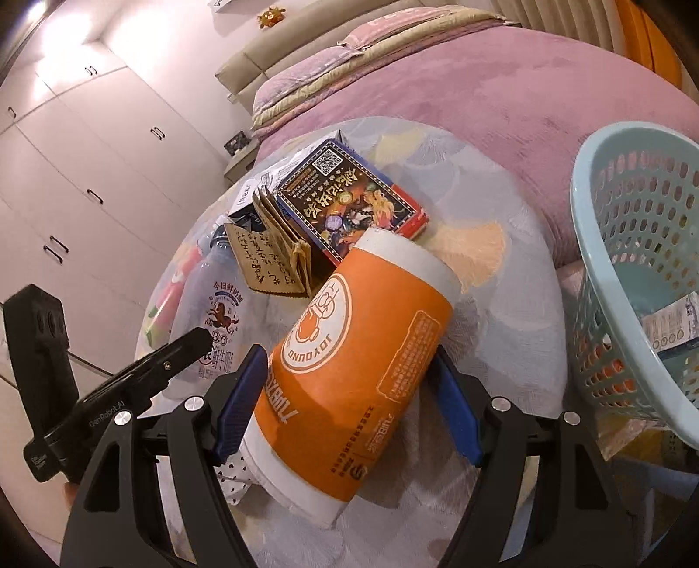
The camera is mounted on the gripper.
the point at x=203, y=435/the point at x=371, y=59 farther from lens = the point at x=371, y=59
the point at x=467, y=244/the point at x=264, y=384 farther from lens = the point at x=467, y=244
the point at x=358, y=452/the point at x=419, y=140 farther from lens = the point at x=419, y=140
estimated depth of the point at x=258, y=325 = 20.0 cm
